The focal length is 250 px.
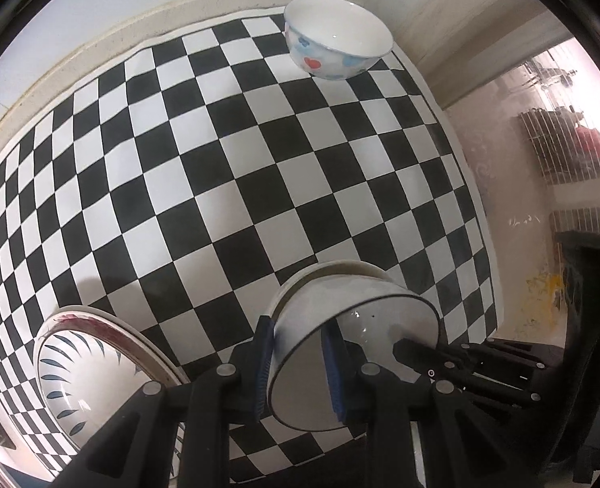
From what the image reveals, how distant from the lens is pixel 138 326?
0.177 metres

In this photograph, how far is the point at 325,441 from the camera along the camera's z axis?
0.206 meters

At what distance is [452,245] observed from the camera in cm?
25.0

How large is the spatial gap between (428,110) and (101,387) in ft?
1.595

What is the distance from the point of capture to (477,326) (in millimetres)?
255

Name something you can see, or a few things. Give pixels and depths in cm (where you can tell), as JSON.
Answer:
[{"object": "wire rack", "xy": [555, 153]}, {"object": "checkered cloth", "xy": [253, 165], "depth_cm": 20.4}]

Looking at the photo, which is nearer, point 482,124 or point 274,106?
point 274,106

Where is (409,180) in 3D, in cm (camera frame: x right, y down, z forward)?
(11.6, -6.9, 24.0)

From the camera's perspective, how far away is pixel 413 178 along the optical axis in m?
0.241

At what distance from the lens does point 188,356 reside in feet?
0.612

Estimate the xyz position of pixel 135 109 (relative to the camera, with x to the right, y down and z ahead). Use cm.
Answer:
(-16.1, -13.6, 17.9)

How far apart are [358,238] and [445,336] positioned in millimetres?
164

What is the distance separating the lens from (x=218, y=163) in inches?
7.80

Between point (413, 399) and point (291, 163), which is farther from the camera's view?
point (291, 163)

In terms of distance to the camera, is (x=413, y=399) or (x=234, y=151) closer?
(x=413, y=399)

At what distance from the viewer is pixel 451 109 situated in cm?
31.9

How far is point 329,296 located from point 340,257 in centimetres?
11.1

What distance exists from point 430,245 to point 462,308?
9.6cm
